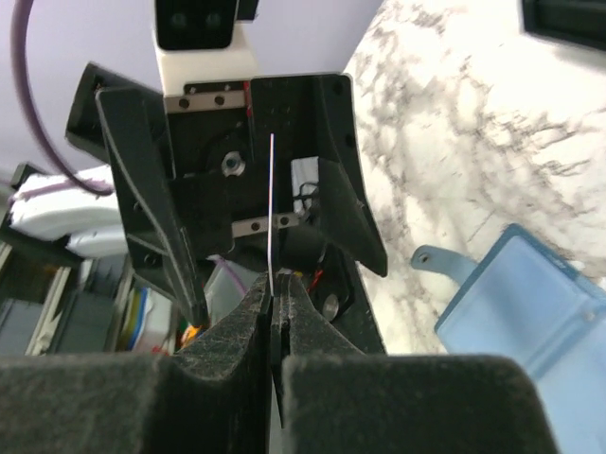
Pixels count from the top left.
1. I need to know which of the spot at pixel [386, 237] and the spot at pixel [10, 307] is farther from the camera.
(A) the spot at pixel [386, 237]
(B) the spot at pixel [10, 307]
(B) the spot at pixel [10, 307]
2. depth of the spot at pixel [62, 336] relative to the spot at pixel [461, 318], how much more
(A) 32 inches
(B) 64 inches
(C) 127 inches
(B) 64 inches
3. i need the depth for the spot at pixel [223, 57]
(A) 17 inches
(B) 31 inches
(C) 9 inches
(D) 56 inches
(C) 9 inches
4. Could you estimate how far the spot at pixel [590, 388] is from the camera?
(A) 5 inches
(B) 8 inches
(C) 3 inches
(B) 8 inches
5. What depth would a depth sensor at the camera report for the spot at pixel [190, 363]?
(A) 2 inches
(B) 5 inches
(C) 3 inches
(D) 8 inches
(C) 3 inches
